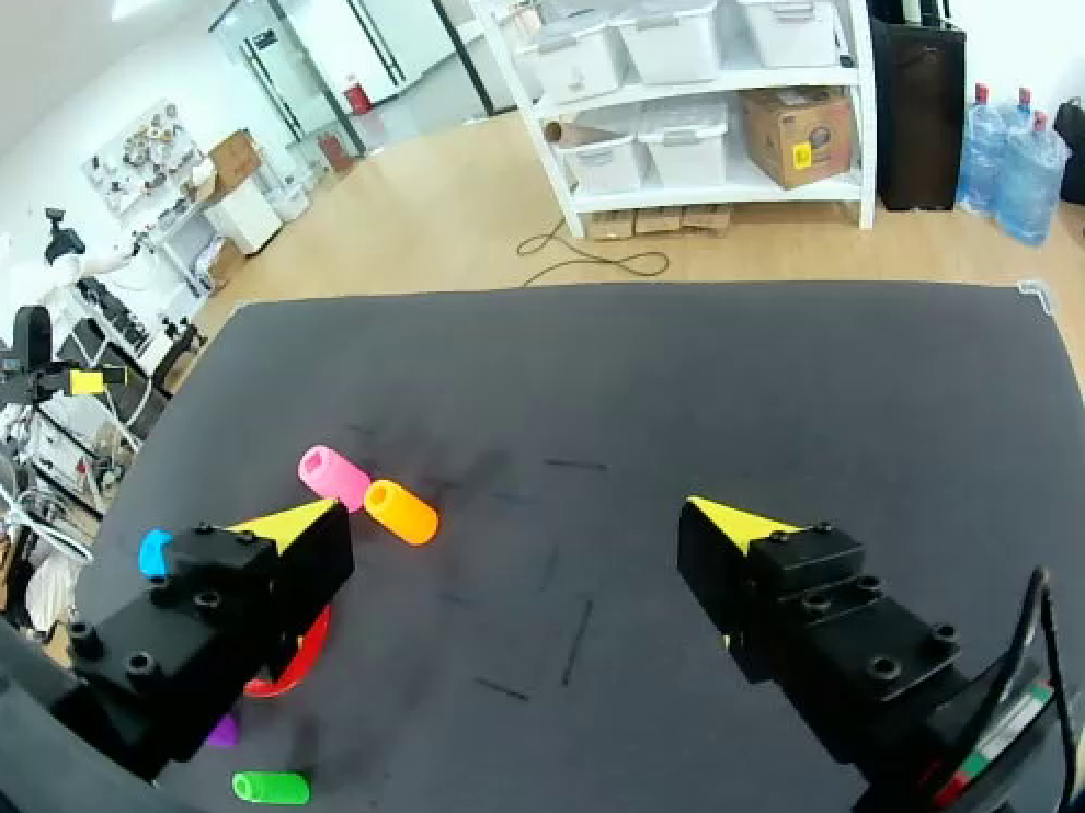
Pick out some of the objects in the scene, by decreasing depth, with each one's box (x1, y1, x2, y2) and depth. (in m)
- cardboard box: [208, 239, 245, 291], 3.396 m
- cardboard box: [208, 129, 261, 195], 3.195 m
- cardboard box: [585, 210, 636, 241], 1.668 m
- cardboard box: [636, 206, 682, 234], 1.560 m
- white plastic bin: [557, 105, 649, 195], 1.464 m
- cardboard box: [682, 204, 732, 234], 1.448 m
- white metal shelf: [572, 151, 861, 213], 1.343 m
- white plastic bin: [638, 96, 730, 188], 1.291 m
- white plastic bin: [517, 9, 625, 103], 1.155 m
- cardboard box: [741, 88, 855, 188], 1.121 m
- white metal shelf: [533, 42, 859, 118], 1.033 m
- pink plastic cup: [298, 445, 373, 513], 0.326 m
- orange plastic cup: [364, 480, 441, 546], 0.288 m

